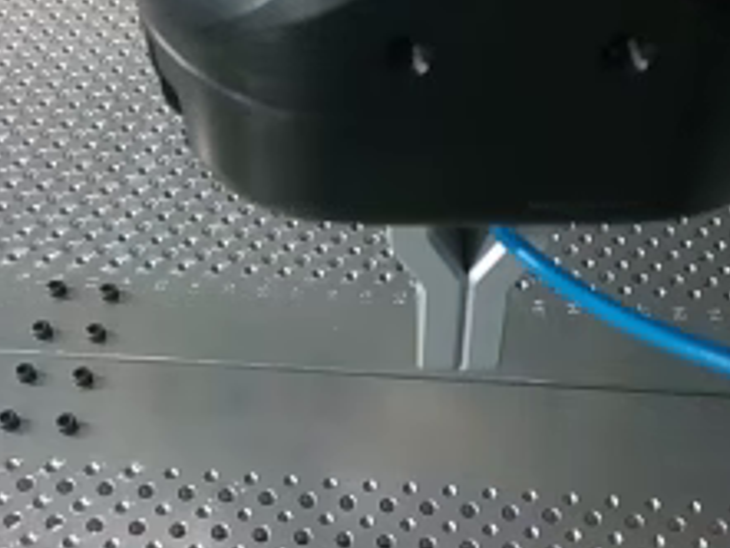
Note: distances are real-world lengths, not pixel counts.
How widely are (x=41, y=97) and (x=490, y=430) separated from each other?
0.394 metres

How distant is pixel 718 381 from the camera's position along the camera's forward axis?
0.538m

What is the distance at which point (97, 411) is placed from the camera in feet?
1.720

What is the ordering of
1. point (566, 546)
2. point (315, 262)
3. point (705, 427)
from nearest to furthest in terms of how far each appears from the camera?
point (566, 546) → point (705, 427) → point (315, 262)

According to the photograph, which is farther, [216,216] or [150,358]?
[216,216]

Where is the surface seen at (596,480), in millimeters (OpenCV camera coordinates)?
(116, 103, 497)

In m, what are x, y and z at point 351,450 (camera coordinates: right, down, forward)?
(-0.007, 0.090, 0.509)

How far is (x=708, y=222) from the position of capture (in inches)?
24.31

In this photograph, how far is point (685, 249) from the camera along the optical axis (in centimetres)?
60.2

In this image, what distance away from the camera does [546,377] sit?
21.20 inches

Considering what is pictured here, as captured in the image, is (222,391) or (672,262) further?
(672,262)

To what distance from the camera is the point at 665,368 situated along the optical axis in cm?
54.3

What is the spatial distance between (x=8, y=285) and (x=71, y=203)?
72 millimetres

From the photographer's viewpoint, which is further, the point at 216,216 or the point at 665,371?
the point at 216,216

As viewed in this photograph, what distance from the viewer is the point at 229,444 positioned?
511mm

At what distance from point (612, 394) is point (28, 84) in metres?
0.450

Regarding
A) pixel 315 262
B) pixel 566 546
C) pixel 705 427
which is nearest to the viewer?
pixel 566 546

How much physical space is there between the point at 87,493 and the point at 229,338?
11.4 centimetres

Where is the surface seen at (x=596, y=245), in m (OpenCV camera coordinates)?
(0.140, -0.017, 0.605)

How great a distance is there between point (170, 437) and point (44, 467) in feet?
0.205

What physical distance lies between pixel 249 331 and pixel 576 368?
0.596 ft

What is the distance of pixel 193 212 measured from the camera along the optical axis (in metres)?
0.623

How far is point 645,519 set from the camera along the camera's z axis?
18.99 inches
